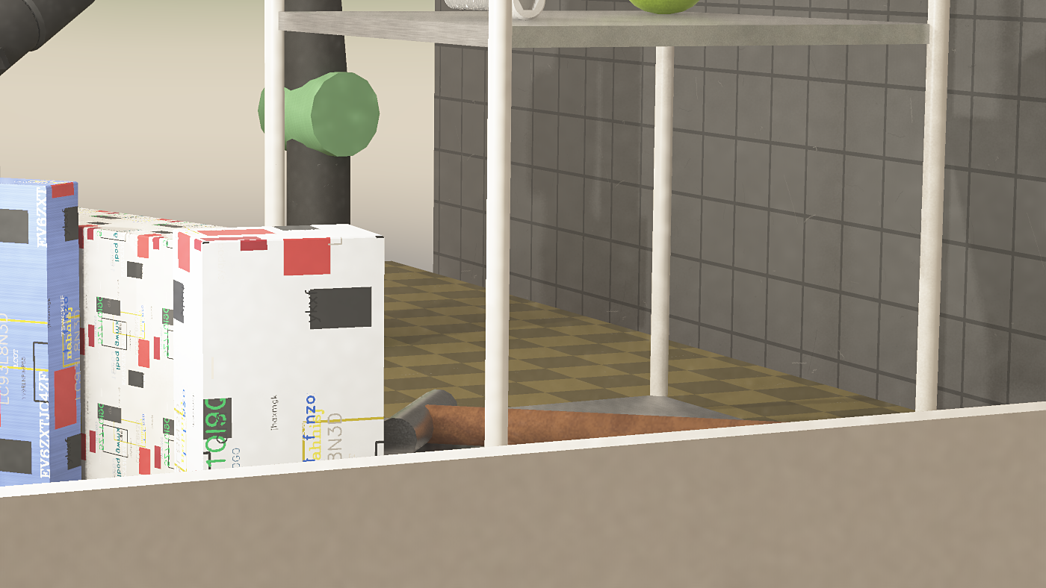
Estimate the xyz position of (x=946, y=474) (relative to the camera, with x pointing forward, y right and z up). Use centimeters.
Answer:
(122.7, 20.1, -8.6)

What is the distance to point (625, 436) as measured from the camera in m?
1.167

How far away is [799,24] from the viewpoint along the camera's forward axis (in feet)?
4.994

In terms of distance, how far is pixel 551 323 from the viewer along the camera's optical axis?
2.298 meters

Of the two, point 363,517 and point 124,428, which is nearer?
point 363,517

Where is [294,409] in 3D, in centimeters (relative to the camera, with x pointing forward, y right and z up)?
(139.8, -12.4, -6.2)

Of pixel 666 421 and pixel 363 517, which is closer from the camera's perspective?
pixel 363 517

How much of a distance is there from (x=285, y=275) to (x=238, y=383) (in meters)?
0.063

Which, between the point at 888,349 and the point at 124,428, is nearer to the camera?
the point at 124,428

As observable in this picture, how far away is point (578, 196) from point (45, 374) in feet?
3.340

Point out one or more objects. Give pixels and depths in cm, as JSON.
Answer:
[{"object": "box", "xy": [277, 345], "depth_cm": 139.0}]

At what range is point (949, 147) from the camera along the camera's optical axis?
1918 mm

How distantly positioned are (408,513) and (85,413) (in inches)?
19.62

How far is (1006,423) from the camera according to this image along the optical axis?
4.063 ft

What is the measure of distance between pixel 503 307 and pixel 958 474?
30.7 centimetres

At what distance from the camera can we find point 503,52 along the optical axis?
141.1 cm

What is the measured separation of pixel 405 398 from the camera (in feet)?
6.251

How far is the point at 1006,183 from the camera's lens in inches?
73.16
